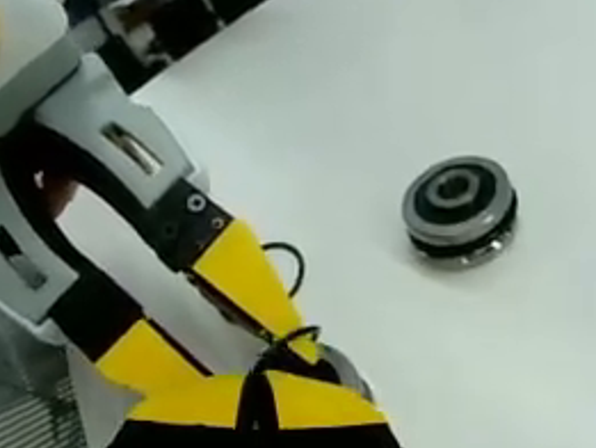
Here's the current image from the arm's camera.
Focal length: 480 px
Tell me the distance from the viewpoint to the spot at (288, 243). No need to be exact. Answer: 0.22m
What's the camera depth reading for the spot at (471, 337)? No need to be exact. Answer: 0.15m
Which is more close to camera, the spot at (432, 360) or the spot at (76, 392)? Answer: the spot at (432, 360)
Which is the closer of the two, the spot at (160, 250) or the spot at (524, 414)? Answer: the spot at (524, 414)
Not the pixel distance, the real one: how far is the spot at (432, 360) from the spot at (160, 250)? No need to be exact. Answer: 0.09m
